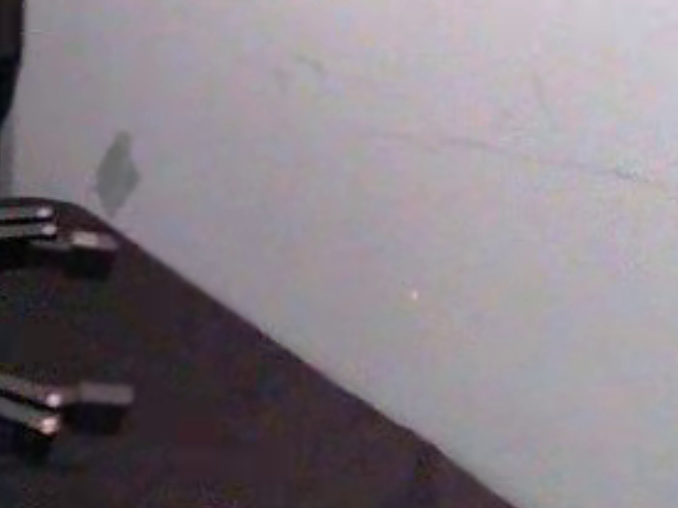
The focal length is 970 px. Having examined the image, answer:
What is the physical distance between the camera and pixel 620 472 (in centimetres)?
48.1

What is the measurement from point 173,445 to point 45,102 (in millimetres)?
489

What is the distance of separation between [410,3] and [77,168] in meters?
0.415

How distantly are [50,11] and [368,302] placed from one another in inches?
18.06

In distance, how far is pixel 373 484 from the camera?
50.7 centimetres

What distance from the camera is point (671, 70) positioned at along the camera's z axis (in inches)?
17.45

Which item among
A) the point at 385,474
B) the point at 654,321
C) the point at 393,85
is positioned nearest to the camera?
the point at 654,321

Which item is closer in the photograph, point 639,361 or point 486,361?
point 639,361

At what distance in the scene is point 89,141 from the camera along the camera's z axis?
0.826m

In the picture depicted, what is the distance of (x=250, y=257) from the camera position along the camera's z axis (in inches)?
26.51

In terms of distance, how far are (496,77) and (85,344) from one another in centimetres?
29.3

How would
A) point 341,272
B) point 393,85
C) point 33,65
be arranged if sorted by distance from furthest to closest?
point 33,65
point 341,272
point 393,85

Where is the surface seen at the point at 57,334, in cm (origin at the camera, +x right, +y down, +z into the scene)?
(-17.9, 5.1, 60.3)

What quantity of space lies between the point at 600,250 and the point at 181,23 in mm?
368

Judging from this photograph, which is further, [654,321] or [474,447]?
[474,447]

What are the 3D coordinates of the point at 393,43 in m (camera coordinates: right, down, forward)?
(0.029, -0.119, 0.557)

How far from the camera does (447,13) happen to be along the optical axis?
52.7cm

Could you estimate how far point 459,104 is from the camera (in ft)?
1.732

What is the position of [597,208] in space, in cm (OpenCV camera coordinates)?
(11.7, -2.1, 47.5)

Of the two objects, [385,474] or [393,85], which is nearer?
[385,474]

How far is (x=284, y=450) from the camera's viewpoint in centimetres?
52.3

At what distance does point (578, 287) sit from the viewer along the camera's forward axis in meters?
0.487

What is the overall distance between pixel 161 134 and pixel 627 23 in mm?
388
